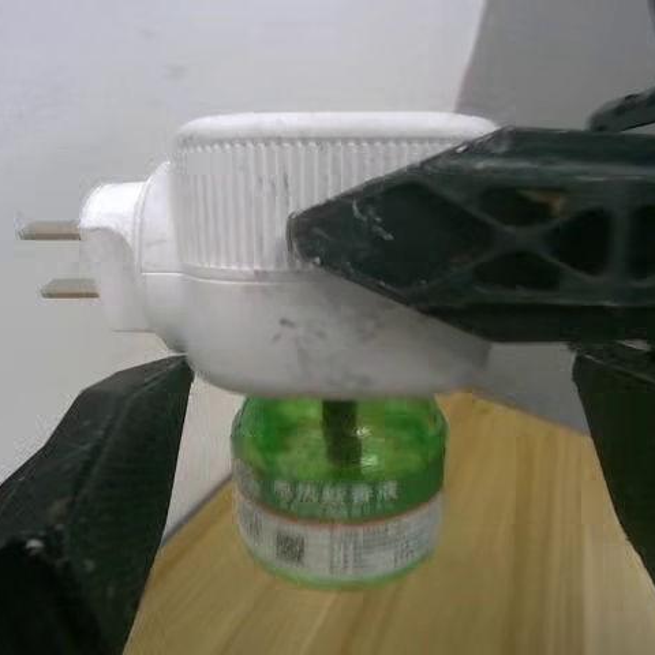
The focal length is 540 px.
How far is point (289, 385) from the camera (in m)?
0.077
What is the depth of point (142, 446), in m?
0.073
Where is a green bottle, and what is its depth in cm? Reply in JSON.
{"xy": [339, 478], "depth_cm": 8.9}
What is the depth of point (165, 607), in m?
0.272
